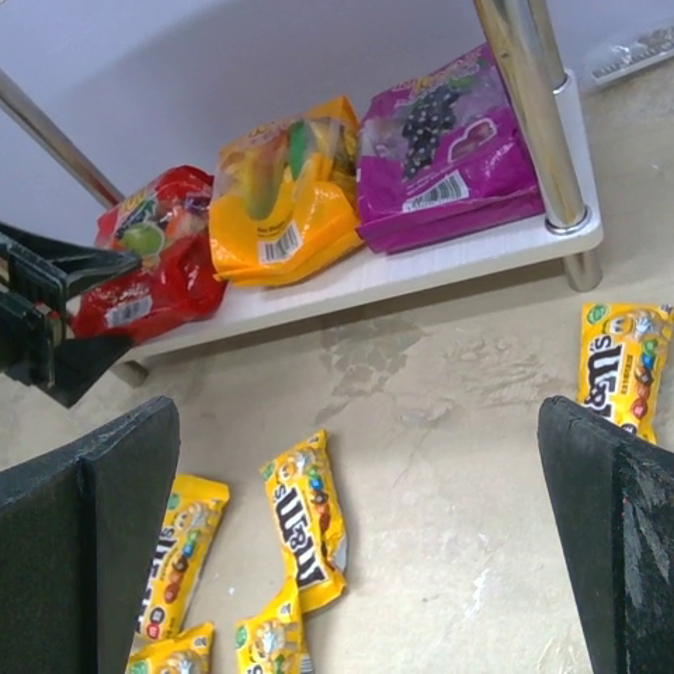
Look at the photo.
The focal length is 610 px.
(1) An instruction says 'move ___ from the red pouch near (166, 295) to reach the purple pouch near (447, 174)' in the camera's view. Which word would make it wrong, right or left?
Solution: left
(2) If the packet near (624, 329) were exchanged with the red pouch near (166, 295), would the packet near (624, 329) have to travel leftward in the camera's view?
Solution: yes
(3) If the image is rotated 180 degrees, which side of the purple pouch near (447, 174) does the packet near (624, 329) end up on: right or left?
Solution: left
